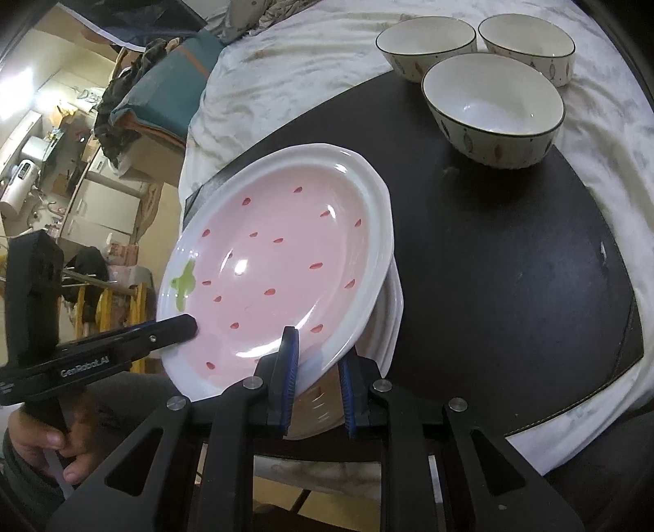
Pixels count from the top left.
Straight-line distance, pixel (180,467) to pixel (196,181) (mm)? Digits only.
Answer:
454
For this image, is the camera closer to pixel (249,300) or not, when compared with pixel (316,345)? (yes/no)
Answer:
no
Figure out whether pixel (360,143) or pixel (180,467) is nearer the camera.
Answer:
pixel (180,467)
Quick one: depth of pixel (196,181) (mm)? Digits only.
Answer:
399
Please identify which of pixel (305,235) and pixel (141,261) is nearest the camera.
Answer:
pixel (305,235)
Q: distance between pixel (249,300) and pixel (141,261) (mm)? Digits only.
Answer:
2180
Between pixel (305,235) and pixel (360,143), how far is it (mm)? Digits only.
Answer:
131
